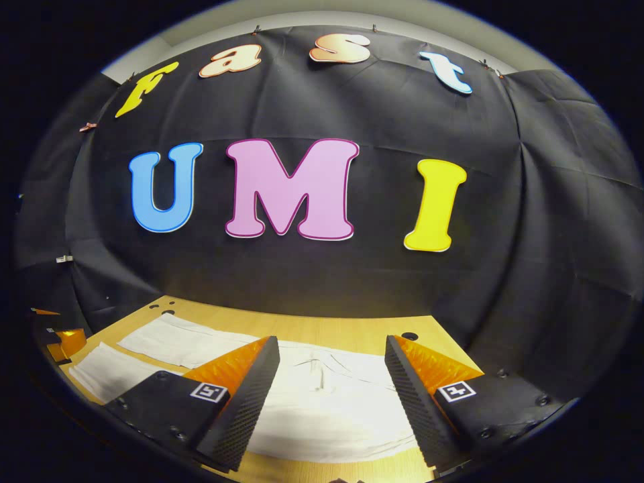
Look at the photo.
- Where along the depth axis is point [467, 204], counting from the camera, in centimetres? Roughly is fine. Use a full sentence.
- Measured from the camera, point [467, 204] is 56cm away.
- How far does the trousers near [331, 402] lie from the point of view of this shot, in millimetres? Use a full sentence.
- In camera coordinates, the trousers near [331, 402] has a depth of 310mm.
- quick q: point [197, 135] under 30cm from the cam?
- No
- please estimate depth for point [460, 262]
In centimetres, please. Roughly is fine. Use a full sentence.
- Looking through the camera, point [460, 262] is about 63cm away.
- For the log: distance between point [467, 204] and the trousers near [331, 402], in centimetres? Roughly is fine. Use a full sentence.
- In the real scene, point [467, 204] and the trousers near [331, 402] are separated by 71cm, point to point.
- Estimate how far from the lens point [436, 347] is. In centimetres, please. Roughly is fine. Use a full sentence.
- Relative to the camera, point [436, 347] sits at a depth of 50cm.
